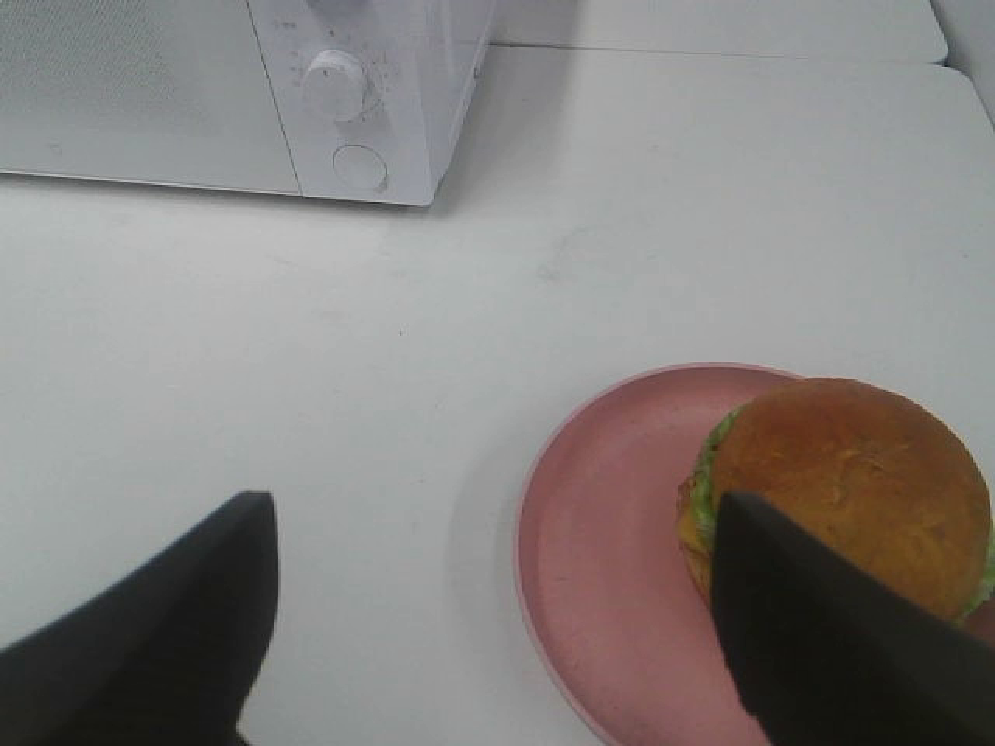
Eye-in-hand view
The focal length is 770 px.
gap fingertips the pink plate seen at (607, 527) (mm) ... 276
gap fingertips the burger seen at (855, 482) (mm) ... 215
